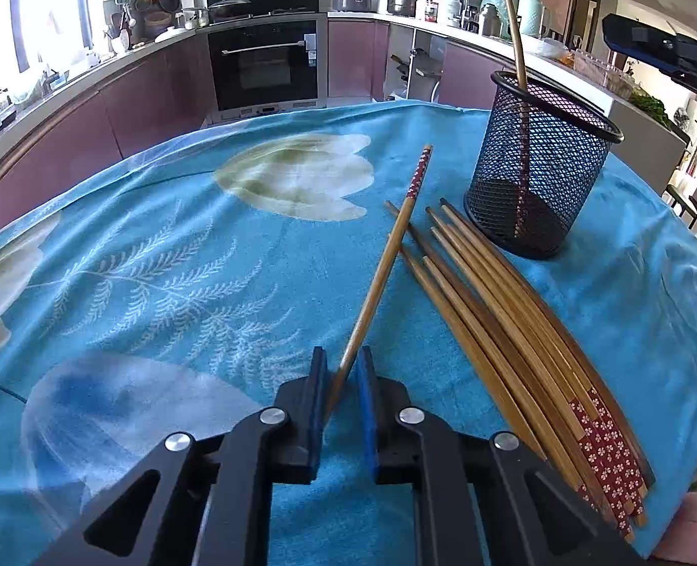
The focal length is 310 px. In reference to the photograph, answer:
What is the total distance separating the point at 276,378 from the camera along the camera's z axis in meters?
0.127

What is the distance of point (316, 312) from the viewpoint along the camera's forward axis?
149 millimetres

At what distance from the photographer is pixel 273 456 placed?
0.221 feet

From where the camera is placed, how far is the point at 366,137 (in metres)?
0.264

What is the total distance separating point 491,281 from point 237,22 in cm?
231.4

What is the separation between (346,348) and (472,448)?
72 millimetres

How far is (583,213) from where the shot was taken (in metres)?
0.218

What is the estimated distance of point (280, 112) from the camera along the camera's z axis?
2077 mm

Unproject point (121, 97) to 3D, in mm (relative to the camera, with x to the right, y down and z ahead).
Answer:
(-799, -656, 725)

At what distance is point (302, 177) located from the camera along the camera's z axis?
21.9 cm

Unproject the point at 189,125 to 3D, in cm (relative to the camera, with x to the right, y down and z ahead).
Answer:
(-98.6, -98.8, 157.2)

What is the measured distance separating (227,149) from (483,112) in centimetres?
32.3

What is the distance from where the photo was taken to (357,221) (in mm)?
191

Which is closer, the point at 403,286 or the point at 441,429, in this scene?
the point at 441,429

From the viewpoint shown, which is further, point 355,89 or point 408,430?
point 355,89

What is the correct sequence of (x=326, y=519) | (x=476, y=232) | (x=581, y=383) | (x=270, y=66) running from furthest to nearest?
(x=270, y=66), (x=476, y=232), (x=581, y=383), (x=326, y=519)

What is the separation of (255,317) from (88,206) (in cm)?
20.7

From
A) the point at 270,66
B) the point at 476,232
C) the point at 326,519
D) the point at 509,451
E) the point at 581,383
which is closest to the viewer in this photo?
the point at 509,451

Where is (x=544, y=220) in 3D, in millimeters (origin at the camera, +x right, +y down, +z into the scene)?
(119, -37, 159)

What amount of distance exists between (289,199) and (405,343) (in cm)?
12.4

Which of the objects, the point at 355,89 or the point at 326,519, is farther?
the point at 355,89

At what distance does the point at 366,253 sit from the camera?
174 mm

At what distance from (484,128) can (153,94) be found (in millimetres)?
1411
